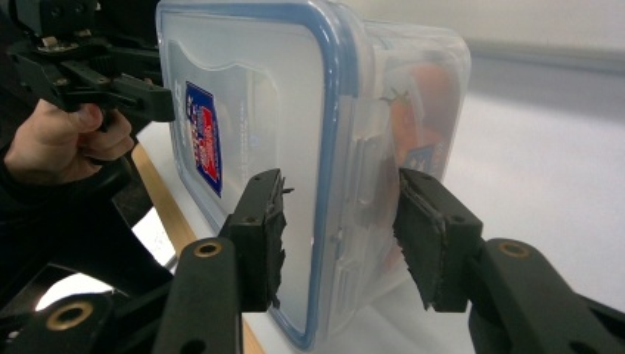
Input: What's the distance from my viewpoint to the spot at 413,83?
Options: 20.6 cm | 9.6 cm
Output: 9.6 cm
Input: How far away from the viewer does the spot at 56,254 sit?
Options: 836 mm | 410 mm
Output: 410 mm
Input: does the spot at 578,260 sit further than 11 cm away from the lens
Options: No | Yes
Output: Yes
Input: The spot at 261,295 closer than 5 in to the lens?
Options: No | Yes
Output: Yes
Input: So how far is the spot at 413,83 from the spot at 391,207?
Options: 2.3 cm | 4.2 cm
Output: 4.2 cm
